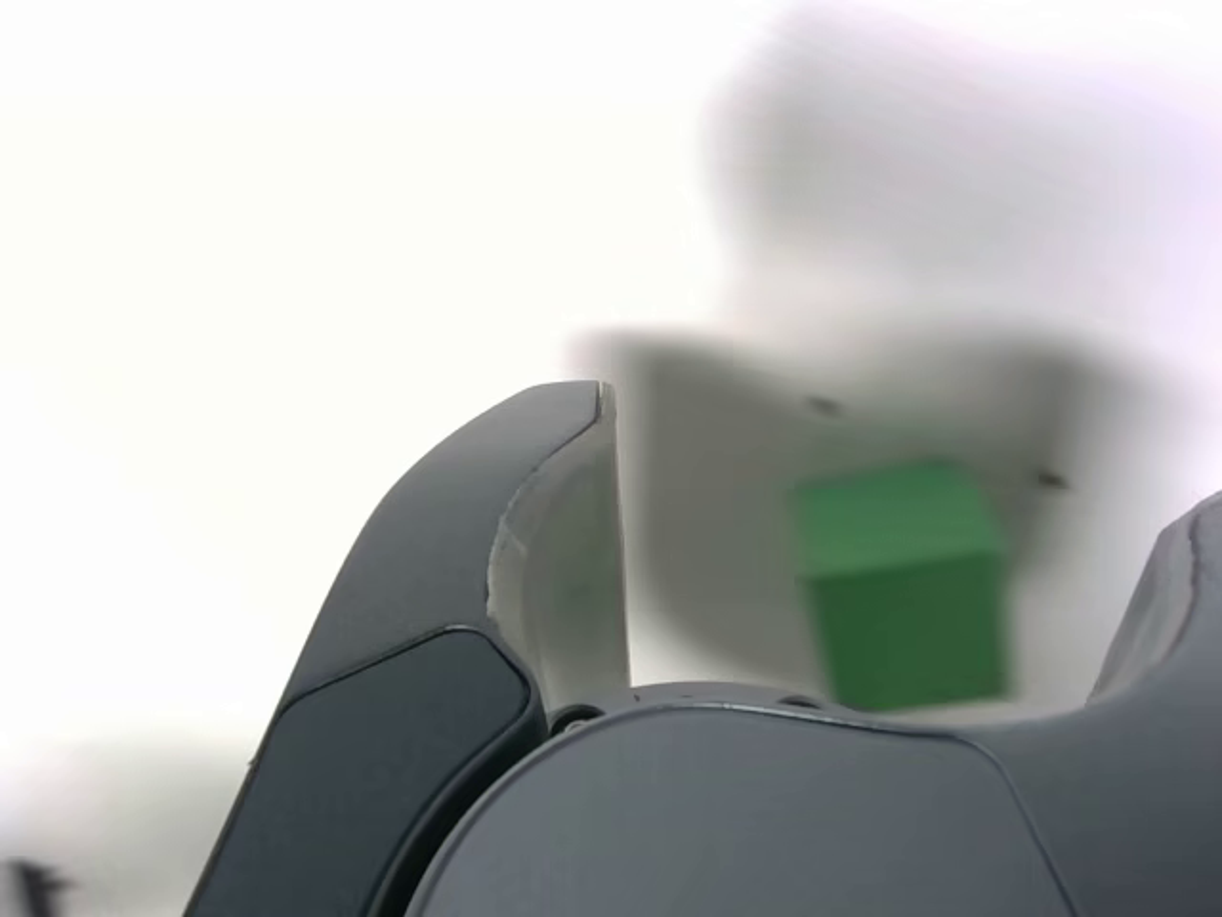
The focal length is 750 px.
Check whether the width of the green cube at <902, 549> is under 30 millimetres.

no

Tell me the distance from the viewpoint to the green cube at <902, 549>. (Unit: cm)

It's about 16.3 centimetres away.

